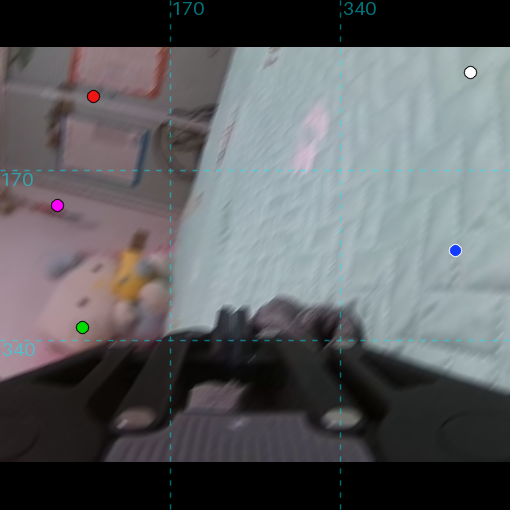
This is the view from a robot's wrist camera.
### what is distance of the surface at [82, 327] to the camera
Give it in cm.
Around 116.6 centimeters.

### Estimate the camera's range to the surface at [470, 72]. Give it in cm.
It's roughly 7.5 centimeters from the lens.

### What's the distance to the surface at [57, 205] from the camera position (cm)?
It's about 213.3 centimeters away.

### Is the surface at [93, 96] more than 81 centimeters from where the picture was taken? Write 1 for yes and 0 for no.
1

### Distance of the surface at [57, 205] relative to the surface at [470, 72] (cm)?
Around 251.1 centimeters, point to point.

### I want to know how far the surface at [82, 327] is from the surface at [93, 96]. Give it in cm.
That's roughly 152.1 centimeters.

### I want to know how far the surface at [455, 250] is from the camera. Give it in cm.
Estimated at 7.7 centimeters.

